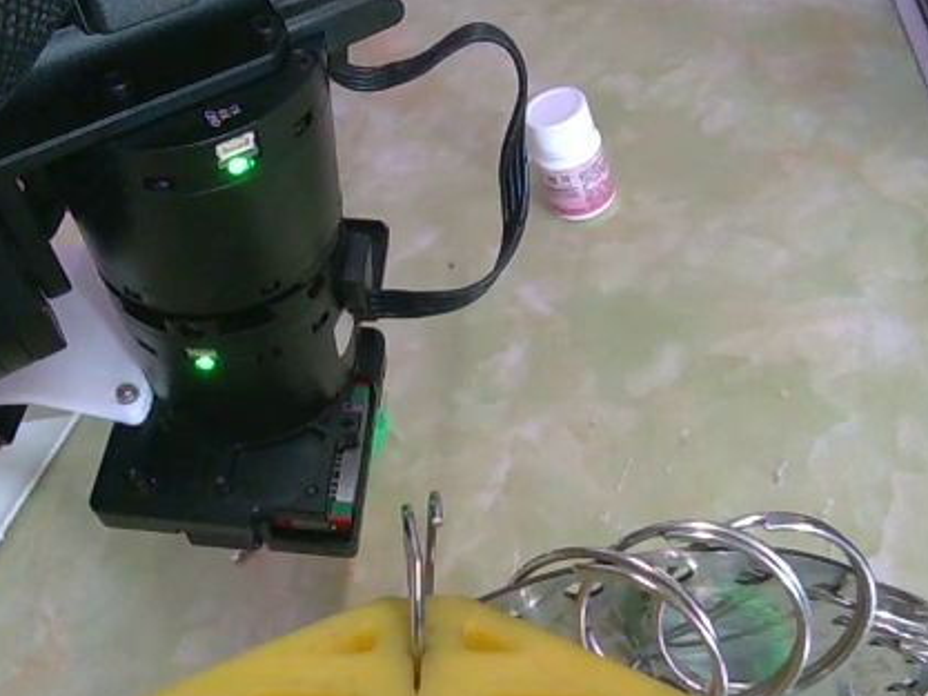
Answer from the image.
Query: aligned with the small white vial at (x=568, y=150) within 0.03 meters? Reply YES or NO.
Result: NO
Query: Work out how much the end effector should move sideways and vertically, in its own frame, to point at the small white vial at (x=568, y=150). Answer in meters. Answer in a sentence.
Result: You'd move 0.058 meters right and 0.040 meters down.
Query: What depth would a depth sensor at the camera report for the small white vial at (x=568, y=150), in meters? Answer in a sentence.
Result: I'd estimate 0.348 meters.
